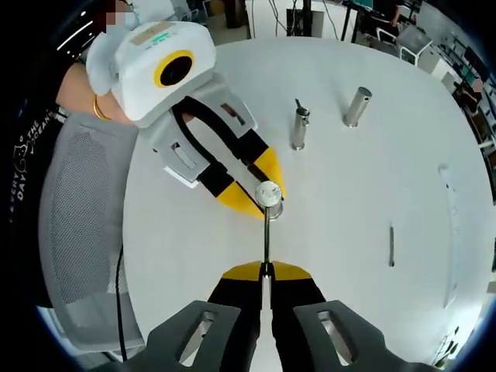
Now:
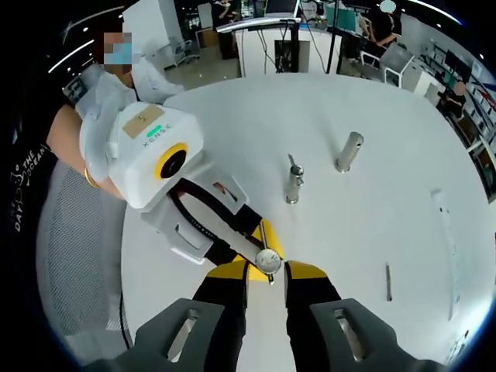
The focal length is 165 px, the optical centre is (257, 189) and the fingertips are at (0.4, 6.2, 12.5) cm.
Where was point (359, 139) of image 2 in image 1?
[367, 94]
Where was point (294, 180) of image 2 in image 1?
[299, 121]
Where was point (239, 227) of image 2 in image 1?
[241, 154]
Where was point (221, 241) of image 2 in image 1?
[218, 164]
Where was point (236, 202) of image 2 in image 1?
[242, 126]
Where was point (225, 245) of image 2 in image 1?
[222, 169]
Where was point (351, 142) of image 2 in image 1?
[359, 97]
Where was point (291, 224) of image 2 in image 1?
[296, 169]
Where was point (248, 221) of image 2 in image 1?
[252, 148]
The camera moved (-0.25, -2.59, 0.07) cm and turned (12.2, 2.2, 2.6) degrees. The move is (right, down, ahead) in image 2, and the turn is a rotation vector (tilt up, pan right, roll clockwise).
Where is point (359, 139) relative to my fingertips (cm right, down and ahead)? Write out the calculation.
Match in image 1: (367, 94)
Lens distortion: too large to triangulate
Depth ≈ 16.6 cm
Right of the camera ≈ 12.4 cm
Down from the camera ≈ -6.0 cm
From the fingertips = (right, down, depth) − fingertips = (12.4, -6.0, 16.6) − (0.4, 6.2, 12.5) = (12.0, -12.2, 4.1) cm
Would closing now pinch that exact spot? no
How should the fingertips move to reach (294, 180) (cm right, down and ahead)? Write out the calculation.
Match in image 1: (299, 121)
Lens distortion: too large to triangulate
Depth ≈ 15.8 cm
Right of the camera = (x − centre x) × depth / focal length = (294 − 257) × 15.8 / 165 = 3.5 cm
Down from the camera = (y − centre y) × depth / focal length = (180 − 189) × 15.8 / 165 = -0.9 cm
From the fingertips = (right, down, depth) − fingertips = (3.5, -0.9, 15.8) − (0.4, 6.2, 12.5) = (3.1, -7.1, 3.3) cm
Would closing now pinch that exact spot? no
